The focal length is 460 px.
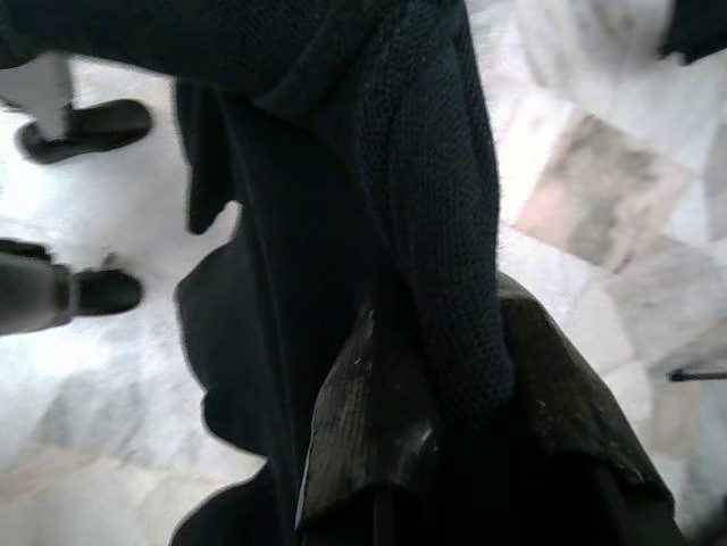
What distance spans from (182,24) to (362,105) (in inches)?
1.76

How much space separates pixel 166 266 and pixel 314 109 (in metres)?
0.69

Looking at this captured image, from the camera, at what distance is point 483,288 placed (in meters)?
0.06

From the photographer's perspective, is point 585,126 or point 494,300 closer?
point 494,300

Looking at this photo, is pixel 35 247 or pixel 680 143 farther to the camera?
pixel 680 143

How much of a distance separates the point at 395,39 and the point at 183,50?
4.6 centimetres

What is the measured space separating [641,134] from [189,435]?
3.465 ft

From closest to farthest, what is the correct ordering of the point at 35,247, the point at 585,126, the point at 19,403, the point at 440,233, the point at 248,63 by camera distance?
the point at 440,233 < the point at 248,63 < the point at 35,247 < the point at 19,403 < the point at 585,126

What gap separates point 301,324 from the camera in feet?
0.34

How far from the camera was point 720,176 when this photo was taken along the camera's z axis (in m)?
1.03

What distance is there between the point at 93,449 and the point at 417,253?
780mm

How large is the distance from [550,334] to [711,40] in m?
1.04

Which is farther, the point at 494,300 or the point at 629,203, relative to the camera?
the point at 629,203

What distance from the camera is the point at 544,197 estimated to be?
2.984 ft

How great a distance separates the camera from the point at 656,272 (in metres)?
0.98

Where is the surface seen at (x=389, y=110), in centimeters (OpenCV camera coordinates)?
(0.3, -2.2, 6.3)

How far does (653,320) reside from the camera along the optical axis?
978 mm

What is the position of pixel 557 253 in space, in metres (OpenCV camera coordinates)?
(0.390, -0.032, 0.918)

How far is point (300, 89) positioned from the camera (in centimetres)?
7.9

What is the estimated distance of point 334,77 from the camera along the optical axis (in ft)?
0.24

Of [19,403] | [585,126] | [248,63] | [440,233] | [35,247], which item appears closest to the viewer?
[440,233]

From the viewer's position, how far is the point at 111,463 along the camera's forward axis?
26.71 inches

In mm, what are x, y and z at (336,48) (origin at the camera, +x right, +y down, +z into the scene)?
(-4, -34, 70)
